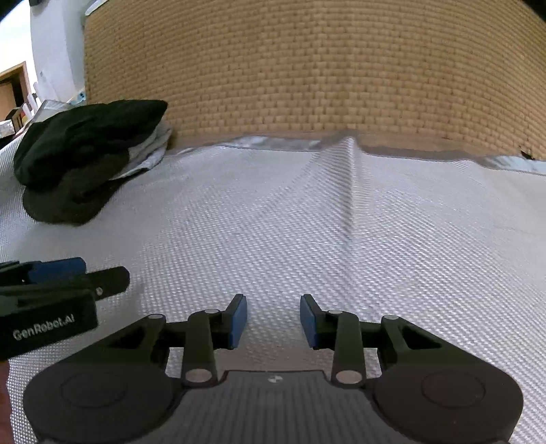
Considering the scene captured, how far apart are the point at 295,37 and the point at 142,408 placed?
397 millimetres

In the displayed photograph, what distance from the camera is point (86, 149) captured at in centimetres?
23.2

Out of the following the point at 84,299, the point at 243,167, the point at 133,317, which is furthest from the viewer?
the point at 243,167

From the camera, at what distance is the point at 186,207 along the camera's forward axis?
224 millimetres

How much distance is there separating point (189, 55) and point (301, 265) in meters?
0.385

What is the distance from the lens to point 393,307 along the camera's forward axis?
0.127 meters

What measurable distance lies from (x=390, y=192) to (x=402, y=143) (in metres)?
0.119

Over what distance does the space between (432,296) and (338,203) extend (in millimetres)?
106

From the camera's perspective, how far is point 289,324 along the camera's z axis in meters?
0.129

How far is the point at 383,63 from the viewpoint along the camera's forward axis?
0.847 feet

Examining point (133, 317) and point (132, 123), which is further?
point (132, 123)

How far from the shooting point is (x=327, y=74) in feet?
0.936

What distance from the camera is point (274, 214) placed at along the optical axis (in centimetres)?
20.0

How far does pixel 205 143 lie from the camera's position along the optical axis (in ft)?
1.115

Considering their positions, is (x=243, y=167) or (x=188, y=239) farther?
(x=243, y=167)

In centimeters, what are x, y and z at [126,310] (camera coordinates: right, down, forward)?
(-10.0, 4.7, 14.3)

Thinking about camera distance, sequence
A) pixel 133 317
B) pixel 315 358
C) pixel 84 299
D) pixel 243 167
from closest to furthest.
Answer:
pixel 84 299 → pixel 315 358 → pixel 133 317 → pixel 243 167

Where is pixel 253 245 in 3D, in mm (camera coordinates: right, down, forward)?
(-15, 4, 177)

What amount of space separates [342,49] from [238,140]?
196 mm

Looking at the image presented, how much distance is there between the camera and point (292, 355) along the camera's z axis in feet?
0.378

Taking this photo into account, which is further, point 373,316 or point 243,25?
point 243,25

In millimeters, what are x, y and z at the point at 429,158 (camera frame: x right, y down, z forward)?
(175, -93, 239)

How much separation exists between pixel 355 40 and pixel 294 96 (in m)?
0.124
